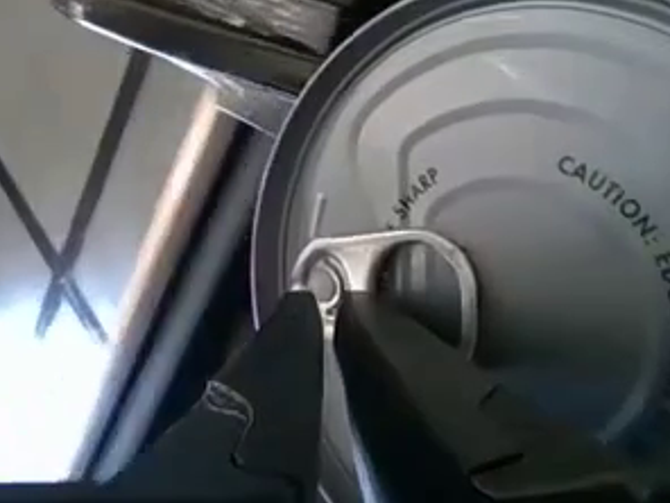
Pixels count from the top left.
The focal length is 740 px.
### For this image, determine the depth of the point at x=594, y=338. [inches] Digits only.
4.3

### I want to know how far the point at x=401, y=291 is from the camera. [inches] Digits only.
4.9

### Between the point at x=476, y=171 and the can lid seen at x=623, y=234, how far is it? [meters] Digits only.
0.024

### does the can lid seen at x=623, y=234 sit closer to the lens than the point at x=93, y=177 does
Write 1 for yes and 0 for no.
1

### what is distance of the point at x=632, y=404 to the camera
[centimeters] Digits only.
10.7

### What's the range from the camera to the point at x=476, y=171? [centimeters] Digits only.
11.9

